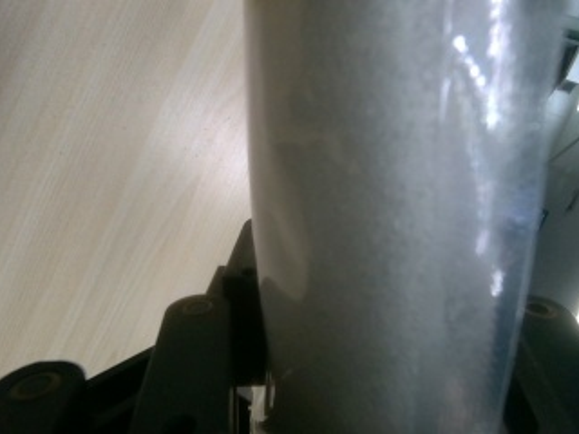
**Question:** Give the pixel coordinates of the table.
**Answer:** (60, 181)

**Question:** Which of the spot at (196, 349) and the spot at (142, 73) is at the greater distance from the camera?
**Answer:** spot at (142, 73)

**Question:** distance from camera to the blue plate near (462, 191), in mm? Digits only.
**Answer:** not in this picture

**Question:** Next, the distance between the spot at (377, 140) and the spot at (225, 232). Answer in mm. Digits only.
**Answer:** 330

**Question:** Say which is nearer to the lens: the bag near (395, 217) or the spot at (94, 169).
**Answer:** bag near (395, 217)

